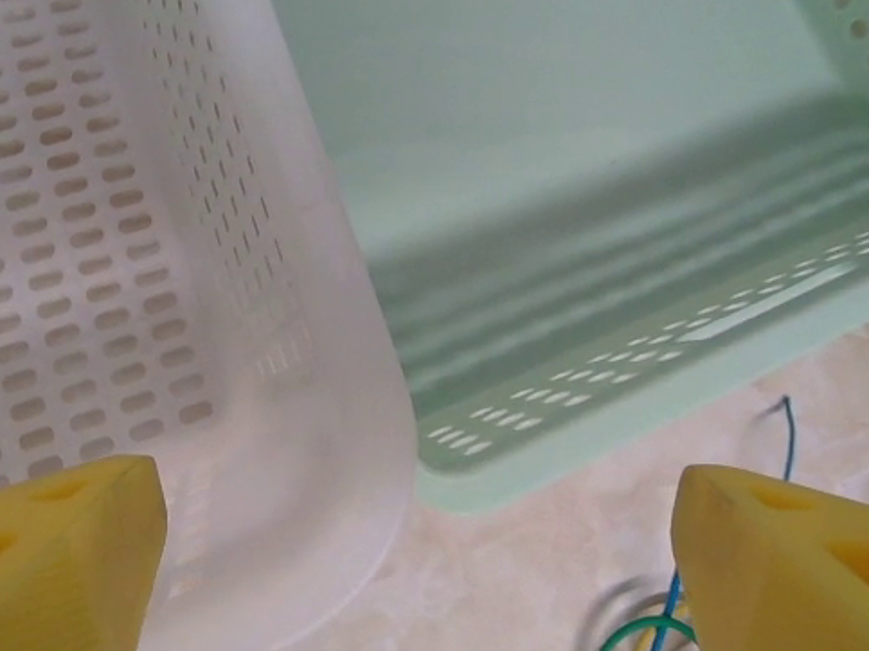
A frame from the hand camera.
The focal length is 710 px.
Which horizontal direction does the pale green basket located at 556,335 take toward the white basket located at 76,295 in this image, right or left? Answer: left
If the gripper travels 100 millimetres the way it's pointing, do its fingertips pass the point level with the pale green basket located at 556,335? Answer: no
